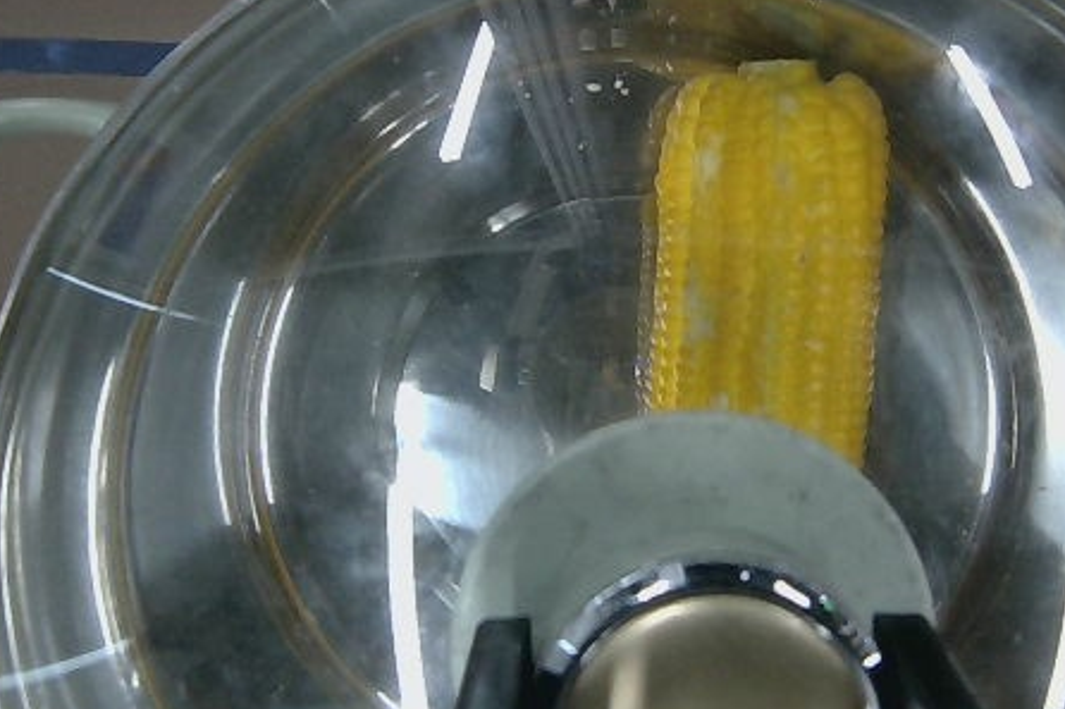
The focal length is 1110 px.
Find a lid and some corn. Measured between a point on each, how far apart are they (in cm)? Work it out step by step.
Lid: at (323, 301), depth ≈ 26.2 cm
Corn: at (774, 156), depth ≈ 22.8 cm
Offset across the image ≈ 10.6 cm
Depth offset = 26.2 − 22.8 = 3.4 cm
Distance = √(offset across the image² + depth offset²) = √(10.6² + 3.4²) = 11.1 cm
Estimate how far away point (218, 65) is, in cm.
18.9
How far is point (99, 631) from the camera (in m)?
0.207
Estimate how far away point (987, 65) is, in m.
0.208
